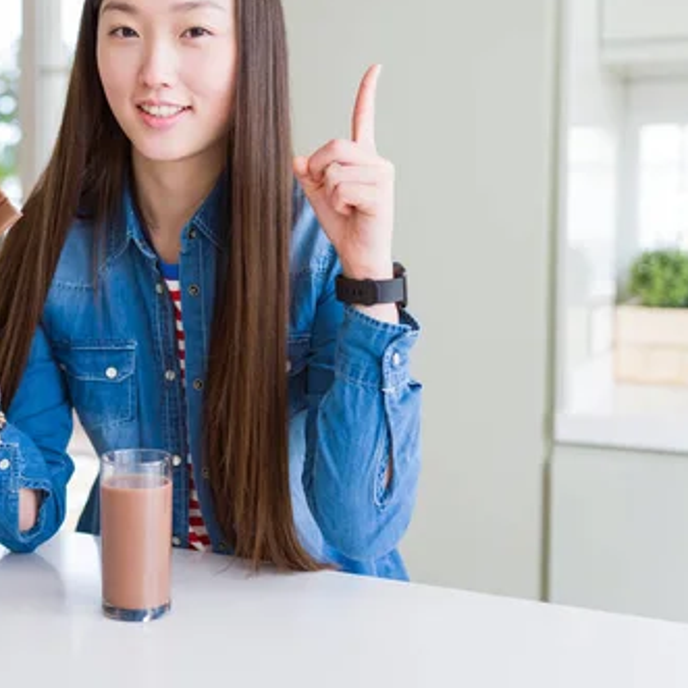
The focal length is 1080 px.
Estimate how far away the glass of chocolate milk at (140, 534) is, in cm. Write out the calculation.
Opposite edges: (135, 448), (135, 621)
Actual size ≈ 15.6 cm
Size in the image = 621 − 448 = 173 px
Distance from the camera = focal length × actual size ÷ size in the image = 1080 × 15.6 ÷ 173 = 97.4 cm
